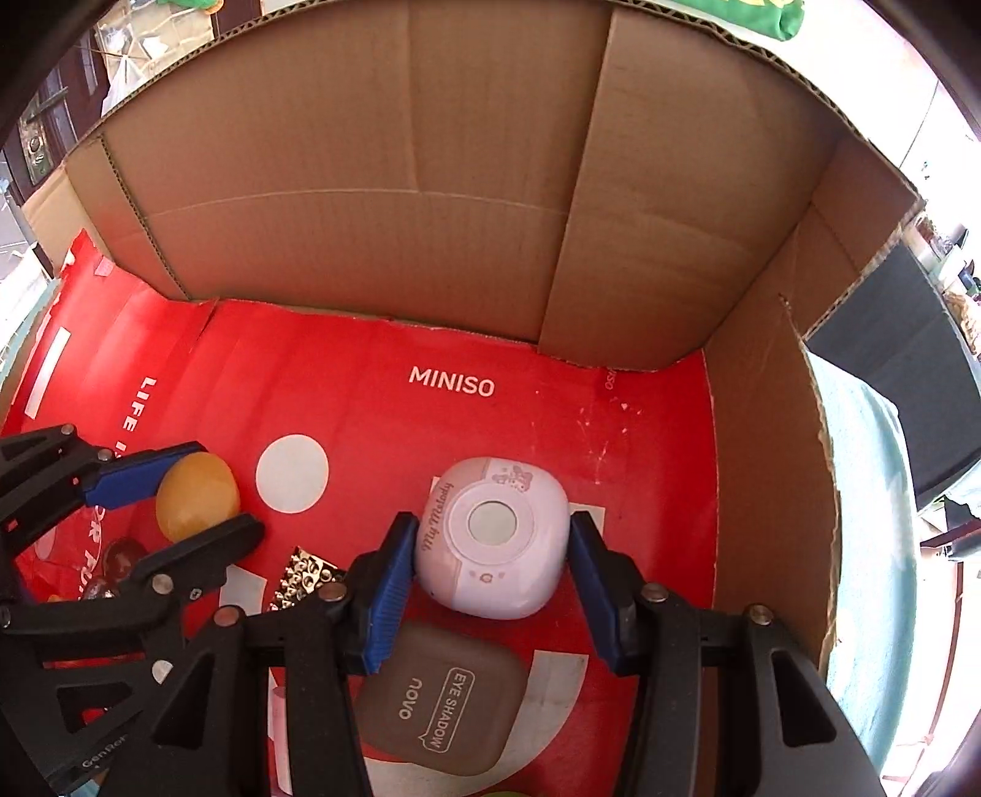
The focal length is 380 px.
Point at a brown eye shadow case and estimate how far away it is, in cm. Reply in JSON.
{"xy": [442, 699], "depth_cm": 8.6}
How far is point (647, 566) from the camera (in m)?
0.119
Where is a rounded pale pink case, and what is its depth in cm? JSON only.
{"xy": [494, 537], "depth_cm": 9.9}
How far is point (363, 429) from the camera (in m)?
0.140
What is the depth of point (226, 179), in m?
0.094
